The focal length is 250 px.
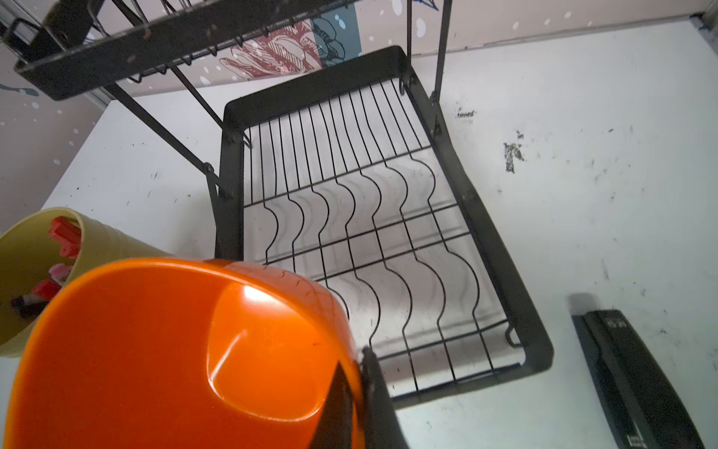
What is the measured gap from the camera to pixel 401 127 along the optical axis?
37.8cm

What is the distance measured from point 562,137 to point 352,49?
1.281 feet

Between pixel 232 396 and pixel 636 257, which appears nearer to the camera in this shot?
pixel 232 396

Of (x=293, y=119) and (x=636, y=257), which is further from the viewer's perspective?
(x=293, y=119)

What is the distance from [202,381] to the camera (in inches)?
5.09

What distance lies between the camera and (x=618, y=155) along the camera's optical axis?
31.5 centimetres

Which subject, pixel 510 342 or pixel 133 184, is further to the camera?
pixel 133 184

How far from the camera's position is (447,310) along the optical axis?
27.3cm

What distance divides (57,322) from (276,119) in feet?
1.322

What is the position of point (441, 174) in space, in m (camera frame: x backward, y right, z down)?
(-0.332, 0.110, -0.056)

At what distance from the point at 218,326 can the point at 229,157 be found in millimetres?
284

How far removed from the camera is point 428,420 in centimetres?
23.9

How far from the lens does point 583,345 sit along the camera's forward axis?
9.41 inches

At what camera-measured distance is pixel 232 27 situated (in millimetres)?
135

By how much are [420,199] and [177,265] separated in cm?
28.7

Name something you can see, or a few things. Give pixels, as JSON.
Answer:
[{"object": "orange bowl", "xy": [156, 350]}]

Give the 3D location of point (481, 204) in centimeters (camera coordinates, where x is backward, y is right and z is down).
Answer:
(-25.1, 12.3, -1.5)

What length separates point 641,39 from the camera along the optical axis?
1.260 feet
